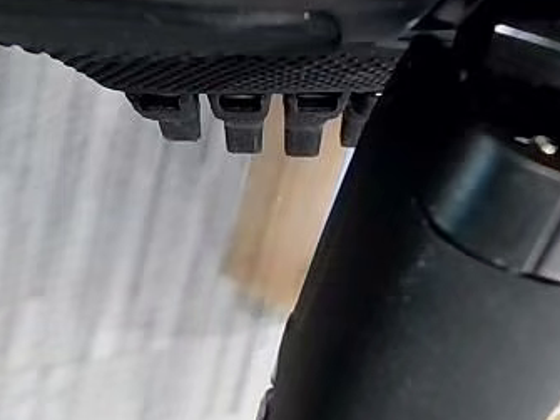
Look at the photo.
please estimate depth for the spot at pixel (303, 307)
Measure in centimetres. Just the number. 8.6
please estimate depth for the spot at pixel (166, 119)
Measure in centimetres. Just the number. 14.5
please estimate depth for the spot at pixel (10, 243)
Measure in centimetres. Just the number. 64.7
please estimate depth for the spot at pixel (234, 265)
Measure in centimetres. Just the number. 99.0
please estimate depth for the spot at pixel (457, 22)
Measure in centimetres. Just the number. 6.2
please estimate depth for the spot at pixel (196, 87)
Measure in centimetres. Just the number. 11.0
